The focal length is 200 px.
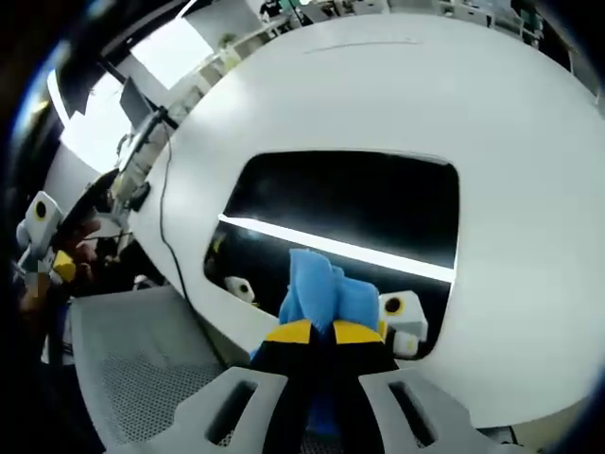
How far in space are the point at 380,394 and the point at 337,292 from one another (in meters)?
0.069

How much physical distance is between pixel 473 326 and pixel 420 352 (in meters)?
0.042

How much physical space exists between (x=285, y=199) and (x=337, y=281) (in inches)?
3.83

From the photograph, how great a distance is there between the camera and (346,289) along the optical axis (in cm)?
11.2

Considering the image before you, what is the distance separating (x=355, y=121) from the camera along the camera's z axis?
19.2 centimetres

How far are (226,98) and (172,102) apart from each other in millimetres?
4765

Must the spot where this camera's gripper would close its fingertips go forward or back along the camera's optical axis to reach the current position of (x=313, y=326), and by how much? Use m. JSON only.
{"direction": "back", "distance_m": 0.030}

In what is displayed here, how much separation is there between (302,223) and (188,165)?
0.309 meters

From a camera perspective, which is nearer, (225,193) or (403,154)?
(403,154)

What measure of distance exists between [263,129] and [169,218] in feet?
0.715

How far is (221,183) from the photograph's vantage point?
0.243m

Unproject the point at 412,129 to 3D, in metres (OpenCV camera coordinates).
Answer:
(0.098, -0.102, 0.161)

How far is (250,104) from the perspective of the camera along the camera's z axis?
31.7cm

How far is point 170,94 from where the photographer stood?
2.843m

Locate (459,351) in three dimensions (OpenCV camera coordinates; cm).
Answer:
(9.8, 8.0, 8.8)

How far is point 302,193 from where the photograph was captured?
0.579ft

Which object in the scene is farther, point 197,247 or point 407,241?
point 197,247

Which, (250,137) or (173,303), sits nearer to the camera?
(173,303)

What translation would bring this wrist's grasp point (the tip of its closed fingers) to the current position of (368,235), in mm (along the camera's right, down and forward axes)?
(28, -52, 12)

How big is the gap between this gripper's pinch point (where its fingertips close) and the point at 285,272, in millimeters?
48

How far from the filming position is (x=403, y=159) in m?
0.150

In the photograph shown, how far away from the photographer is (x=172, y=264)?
9.11 inches

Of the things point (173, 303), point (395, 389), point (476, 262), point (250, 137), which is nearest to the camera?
point (395, 389)

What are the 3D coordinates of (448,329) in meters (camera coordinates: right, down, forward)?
(0.089, 0.065, 0.098)

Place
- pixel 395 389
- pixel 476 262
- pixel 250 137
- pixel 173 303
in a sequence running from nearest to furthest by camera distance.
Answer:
1. pixel 395 389
2. pixel 476 262
3. pixel 173 303
4. pixel 250 137

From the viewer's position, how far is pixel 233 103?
0.362m

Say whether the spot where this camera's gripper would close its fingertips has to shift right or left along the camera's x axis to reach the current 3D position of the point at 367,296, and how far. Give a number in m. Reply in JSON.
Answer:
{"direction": "right", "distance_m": 0.020}
